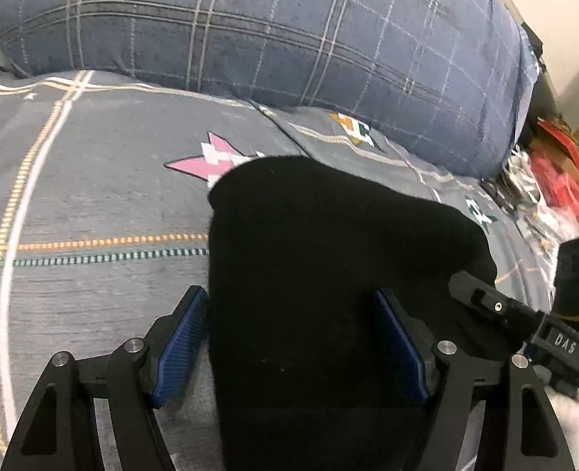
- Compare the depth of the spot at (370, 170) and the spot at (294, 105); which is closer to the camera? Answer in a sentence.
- Looking at the spot at (370, 170) and the spot at (294, 105), the camera sits closer to the spot at (370, 170).
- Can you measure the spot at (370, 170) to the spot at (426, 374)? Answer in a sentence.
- The direct distance between the spot at (370, 170) and the spot at (426, 374) works out to 26.3 cm.
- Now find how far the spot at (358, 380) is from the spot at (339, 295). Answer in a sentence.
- The 3D distance between the spot at (339, 295) and the spot at (358, 380) comes to 3.8 cm.
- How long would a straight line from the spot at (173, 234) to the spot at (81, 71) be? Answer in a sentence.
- The distance separating the spot at (173, 234) and the spot at (81, 71) is roughly 25.6 cm.
